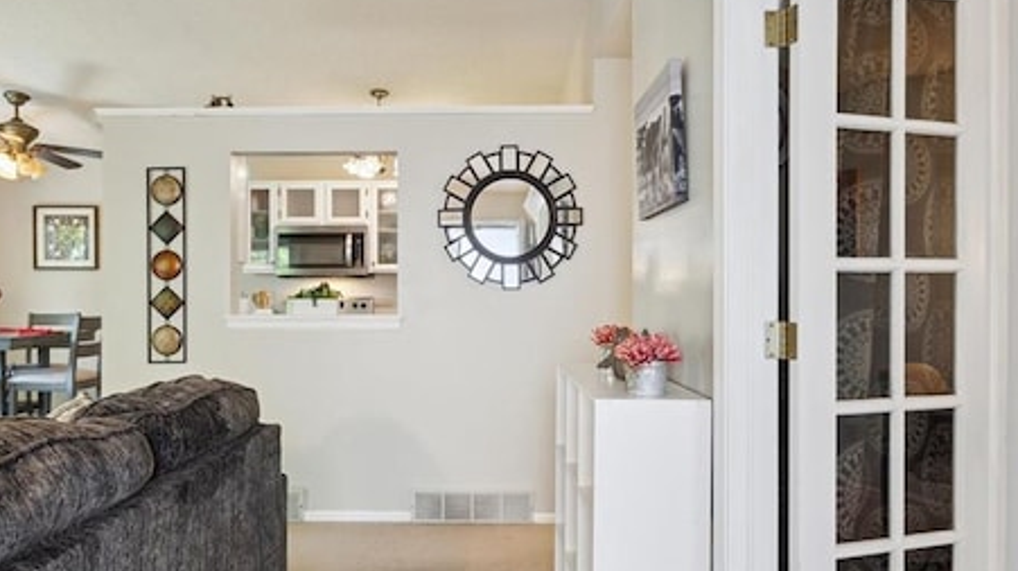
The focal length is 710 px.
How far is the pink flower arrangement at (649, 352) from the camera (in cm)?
188.8
